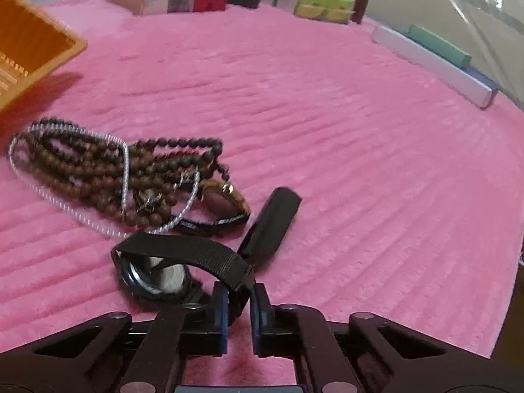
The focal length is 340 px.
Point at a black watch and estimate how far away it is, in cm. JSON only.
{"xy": [165, 277], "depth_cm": 15.0}
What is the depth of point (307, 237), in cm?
23.4
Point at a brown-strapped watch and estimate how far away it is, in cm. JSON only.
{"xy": [225, 204], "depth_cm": 22.8}
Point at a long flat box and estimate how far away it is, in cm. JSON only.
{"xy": [437, 61], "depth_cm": 71.4}
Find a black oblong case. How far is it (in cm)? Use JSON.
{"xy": [276, 222], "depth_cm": 21.9}
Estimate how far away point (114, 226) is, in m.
0.204
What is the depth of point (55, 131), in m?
0.247
